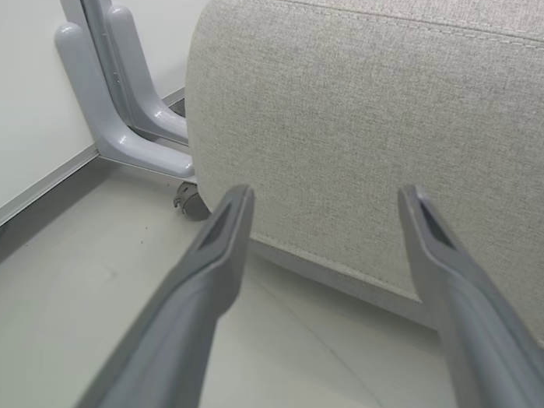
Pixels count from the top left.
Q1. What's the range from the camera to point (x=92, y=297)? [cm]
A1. 49.3 cm from the camera.

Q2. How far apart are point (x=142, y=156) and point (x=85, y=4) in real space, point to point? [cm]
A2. 20.6 cm or so.

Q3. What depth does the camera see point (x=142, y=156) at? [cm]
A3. Estimated at 57.0 cm.

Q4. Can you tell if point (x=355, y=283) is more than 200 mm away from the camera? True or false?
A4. True.

